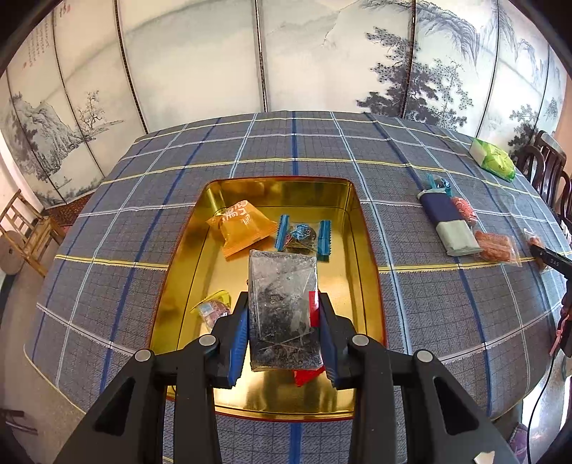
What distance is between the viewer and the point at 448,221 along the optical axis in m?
0.241

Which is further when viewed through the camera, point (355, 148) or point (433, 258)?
point (355, 148)

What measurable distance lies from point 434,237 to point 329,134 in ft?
1.019

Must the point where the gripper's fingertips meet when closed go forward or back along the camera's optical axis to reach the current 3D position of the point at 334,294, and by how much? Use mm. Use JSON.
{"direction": "forward", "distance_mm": 80}

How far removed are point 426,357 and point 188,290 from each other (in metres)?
0.214

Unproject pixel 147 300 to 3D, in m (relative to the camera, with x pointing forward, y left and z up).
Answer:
(0.210, 0.157, -0.066)

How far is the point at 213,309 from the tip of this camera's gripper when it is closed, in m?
0.081

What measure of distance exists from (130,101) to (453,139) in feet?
3.782

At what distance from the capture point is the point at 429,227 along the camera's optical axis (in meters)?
0.256

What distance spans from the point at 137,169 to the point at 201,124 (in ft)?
0.760

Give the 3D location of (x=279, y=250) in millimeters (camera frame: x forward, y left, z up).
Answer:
(232, 6, -8)

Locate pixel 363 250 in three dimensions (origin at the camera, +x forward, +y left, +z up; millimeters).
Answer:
(202, -76, -7)

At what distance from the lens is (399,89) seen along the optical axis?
21.69 inches

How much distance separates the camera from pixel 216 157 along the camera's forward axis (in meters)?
0.388

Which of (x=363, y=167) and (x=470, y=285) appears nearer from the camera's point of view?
(x=470, y=285)

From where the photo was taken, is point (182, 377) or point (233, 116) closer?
point (182, 377)

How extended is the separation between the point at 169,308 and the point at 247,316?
0.370ft

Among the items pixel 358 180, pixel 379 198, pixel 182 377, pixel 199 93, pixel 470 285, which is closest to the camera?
pixel 182 377

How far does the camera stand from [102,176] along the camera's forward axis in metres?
0.901

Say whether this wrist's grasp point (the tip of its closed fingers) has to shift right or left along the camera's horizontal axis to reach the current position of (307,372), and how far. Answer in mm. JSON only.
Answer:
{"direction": "right", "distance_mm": 19}

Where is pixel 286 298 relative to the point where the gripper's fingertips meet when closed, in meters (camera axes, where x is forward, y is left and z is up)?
(-0.029, -0.001, 0.008)

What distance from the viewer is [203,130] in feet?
1.617

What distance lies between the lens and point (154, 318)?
5.74 inches

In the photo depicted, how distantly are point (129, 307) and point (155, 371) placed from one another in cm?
20.0

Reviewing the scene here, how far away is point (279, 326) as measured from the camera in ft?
0.317

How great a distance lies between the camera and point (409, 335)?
0.575 feet

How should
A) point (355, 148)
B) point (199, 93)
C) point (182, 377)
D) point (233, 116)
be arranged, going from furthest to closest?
point (199, 93)
point (233, 116)
point (355, 148)
point (182, 377)
